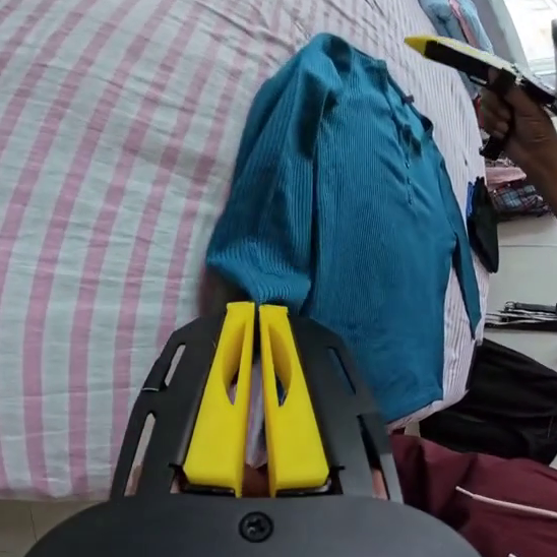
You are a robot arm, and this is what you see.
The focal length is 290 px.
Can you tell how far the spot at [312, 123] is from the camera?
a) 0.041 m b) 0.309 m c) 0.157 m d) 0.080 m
b
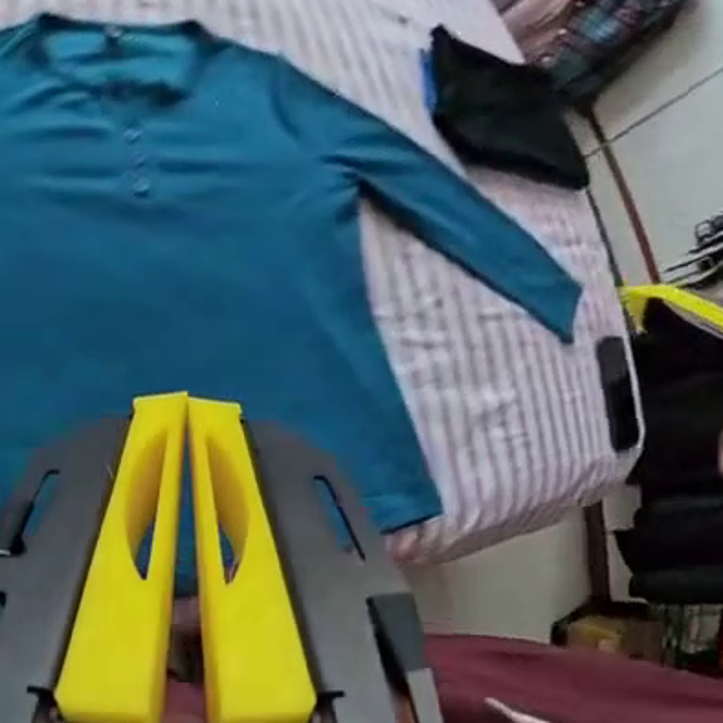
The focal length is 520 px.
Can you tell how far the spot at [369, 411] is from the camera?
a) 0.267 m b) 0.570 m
b
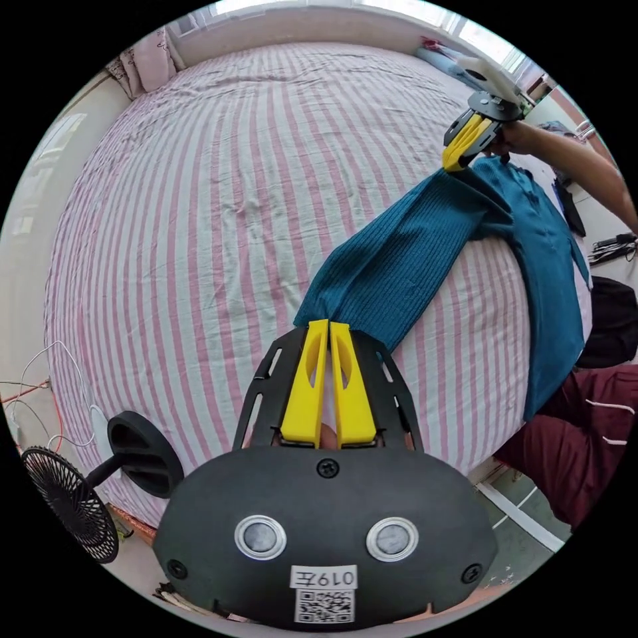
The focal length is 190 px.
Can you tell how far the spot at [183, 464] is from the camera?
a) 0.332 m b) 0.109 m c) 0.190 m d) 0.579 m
c
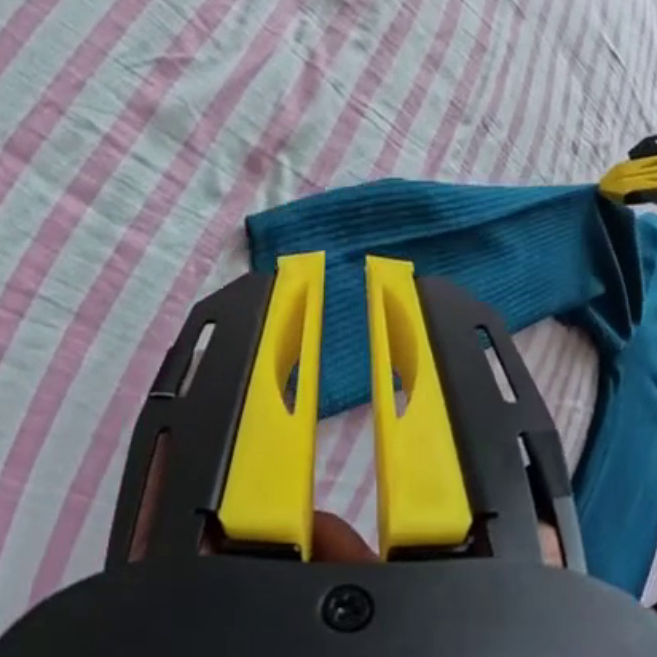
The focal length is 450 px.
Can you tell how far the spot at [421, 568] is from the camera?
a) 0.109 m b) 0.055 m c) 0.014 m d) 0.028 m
b
